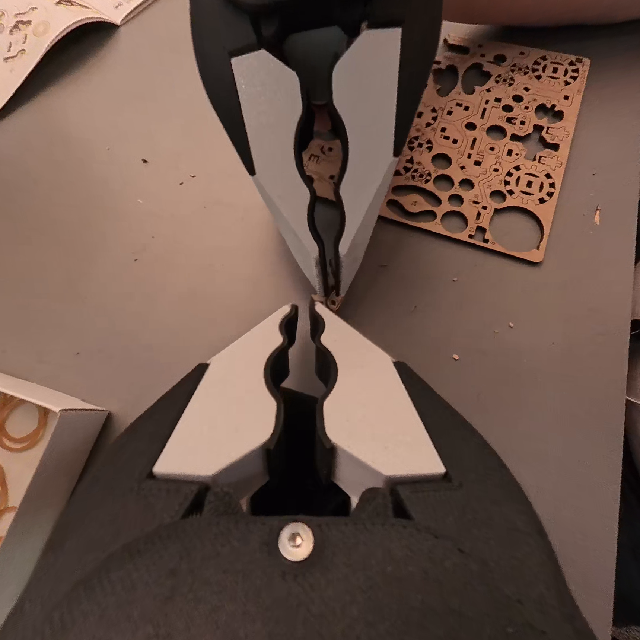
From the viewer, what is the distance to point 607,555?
139mm

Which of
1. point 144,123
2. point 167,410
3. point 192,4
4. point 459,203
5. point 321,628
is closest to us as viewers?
point 321,628

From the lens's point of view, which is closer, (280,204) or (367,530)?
(367,530)

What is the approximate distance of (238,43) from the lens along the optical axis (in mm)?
117

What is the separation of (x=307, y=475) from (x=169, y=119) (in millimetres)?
260

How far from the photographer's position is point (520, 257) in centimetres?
18.2

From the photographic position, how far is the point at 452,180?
0.200m

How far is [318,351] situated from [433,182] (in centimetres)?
15.9

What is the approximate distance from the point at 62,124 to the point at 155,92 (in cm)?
7.4

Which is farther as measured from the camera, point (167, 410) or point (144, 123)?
point (144, 123)

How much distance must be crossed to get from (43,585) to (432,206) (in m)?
0.224

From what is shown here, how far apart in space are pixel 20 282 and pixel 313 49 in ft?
0.709

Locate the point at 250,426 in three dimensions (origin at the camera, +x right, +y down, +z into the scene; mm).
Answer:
(-18, 27, 73)

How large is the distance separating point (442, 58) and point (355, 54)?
165 mm

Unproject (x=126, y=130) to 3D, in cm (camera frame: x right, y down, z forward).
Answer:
(-14.4, -13.9, 22.1)

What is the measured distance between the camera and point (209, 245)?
0.628 feet

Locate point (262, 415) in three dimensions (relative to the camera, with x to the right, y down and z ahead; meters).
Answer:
(-0.015, 0.025, 0.076)

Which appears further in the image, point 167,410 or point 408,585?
point 167,410

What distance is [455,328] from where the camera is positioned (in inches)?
6.83

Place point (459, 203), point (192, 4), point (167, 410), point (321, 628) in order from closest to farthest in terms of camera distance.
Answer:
1. point (321, 628)
2. point (167, 410)
3. point (192, 4)
4. point (459, 203)

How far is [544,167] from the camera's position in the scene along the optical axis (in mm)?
201

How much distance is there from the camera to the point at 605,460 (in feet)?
0.497

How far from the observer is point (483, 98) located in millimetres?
219
